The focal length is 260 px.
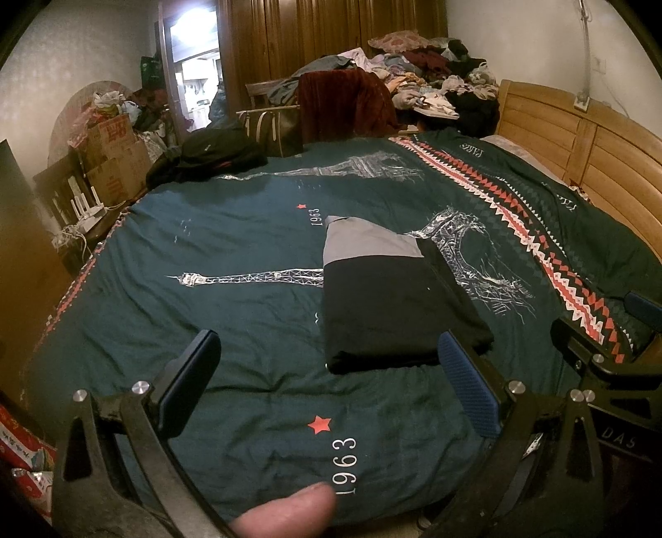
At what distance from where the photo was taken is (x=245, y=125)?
1.05 metres

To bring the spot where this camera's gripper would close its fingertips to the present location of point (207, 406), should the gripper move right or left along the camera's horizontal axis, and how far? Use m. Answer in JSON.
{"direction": "left", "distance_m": 0.169}

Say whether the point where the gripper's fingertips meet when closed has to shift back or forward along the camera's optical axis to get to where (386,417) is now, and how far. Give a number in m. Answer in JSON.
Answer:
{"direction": "forward", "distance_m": 0.153}

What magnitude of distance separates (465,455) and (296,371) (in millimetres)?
268

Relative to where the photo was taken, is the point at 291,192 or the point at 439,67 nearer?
the point at 291,192

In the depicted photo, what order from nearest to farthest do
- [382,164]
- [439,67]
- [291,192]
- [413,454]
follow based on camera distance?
[413,454] < [291,192] < [382,164] < [439,67]

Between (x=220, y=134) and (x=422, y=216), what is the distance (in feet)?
2.89

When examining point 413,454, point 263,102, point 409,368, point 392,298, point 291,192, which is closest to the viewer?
point 413,454

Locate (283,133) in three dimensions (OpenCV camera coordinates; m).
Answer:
(-0.201, -0.593, 1.034)

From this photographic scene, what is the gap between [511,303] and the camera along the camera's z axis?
1.281 ft

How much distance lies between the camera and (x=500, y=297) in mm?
410

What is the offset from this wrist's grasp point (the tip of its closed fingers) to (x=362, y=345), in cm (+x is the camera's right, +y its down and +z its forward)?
(5.0, 8.2, 22.0)

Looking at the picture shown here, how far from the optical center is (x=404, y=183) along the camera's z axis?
77.9 centimetres

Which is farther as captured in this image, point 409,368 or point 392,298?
point 392,298

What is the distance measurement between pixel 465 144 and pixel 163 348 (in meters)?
1.39

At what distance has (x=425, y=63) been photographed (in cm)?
120.9

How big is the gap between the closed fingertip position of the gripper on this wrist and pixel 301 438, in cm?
23.2

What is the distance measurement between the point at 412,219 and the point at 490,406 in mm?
604

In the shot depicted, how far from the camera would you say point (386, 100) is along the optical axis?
130.4 cm

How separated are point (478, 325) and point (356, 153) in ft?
3.06

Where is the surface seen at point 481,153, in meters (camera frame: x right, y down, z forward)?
(0.686, -0.493, 0.911)

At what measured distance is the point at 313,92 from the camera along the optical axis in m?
1.26

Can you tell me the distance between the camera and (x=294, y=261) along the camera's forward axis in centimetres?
53.0

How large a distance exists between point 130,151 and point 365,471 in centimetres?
198.7

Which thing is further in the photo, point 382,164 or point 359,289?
point 382,164

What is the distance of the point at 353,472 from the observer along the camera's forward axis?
228mm

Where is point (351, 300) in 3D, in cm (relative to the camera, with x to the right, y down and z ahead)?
(3.9, 5.9, 41.5)
